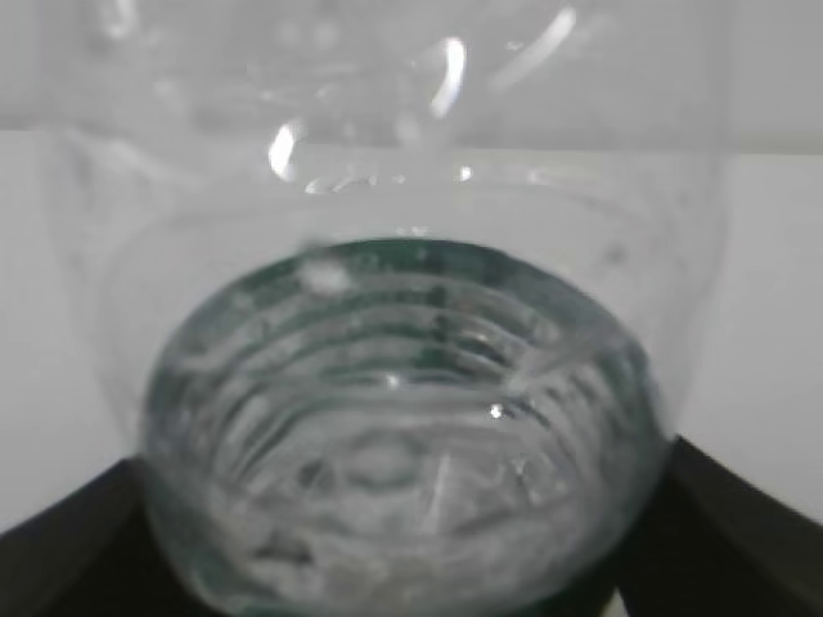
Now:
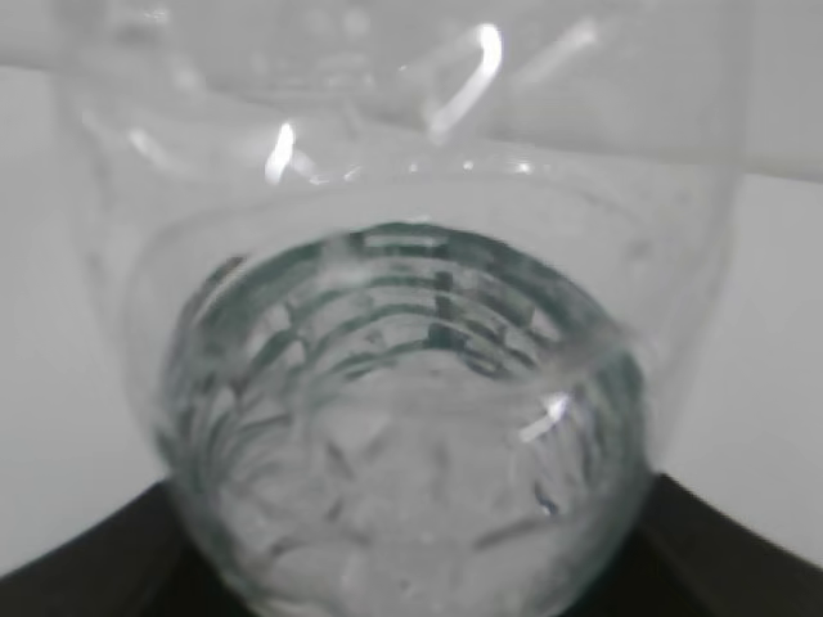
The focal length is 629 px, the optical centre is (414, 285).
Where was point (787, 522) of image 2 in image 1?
out of view
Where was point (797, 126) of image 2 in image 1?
out of view
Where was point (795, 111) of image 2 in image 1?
out of view
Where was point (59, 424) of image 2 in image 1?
out of view
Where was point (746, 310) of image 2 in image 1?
out of view
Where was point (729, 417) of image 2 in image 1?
out of view
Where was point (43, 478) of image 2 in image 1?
out of view
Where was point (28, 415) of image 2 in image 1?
out of view
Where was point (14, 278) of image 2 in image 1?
out of view
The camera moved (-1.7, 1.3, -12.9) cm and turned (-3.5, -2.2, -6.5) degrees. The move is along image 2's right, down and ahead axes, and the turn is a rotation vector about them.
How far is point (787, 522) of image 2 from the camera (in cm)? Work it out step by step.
Same point in image 1: out of view, so can't triangulate
Depth by eye ≈ 21.6 cm
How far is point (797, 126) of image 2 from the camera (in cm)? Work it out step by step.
Same point in image 1: out of view, so can't triangulate
Depth by eye ≈ 41.6 cm
